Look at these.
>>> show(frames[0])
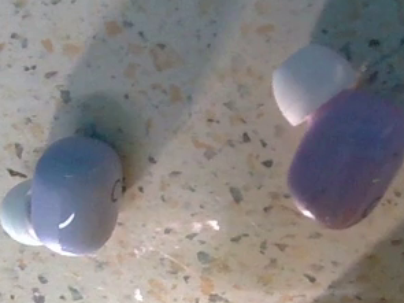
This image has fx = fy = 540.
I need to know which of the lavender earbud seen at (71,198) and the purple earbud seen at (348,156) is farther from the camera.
The lavender earbud.
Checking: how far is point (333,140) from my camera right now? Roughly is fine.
Roughly 0.07 m.
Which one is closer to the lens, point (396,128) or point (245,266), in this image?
Point (396,128).
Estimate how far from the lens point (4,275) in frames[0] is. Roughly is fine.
Roughly 0.12 m.
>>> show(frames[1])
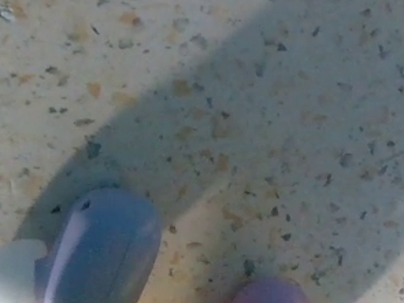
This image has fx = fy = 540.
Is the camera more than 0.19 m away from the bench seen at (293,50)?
No.
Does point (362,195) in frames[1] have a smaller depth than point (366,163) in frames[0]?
No.
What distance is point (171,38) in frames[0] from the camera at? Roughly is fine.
Roughly 0.09 m.
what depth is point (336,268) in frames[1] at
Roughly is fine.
Roughly 0.10 m.
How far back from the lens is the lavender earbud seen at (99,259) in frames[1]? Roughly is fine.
Roughly 0.08 m.
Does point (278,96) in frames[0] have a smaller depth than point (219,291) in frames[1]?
Yes.
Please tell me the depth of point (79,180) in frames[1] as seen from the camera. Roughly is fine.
Roughly 0.09 m.
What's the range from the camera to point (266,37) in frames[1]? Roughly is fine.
Roughly 0.09 m.
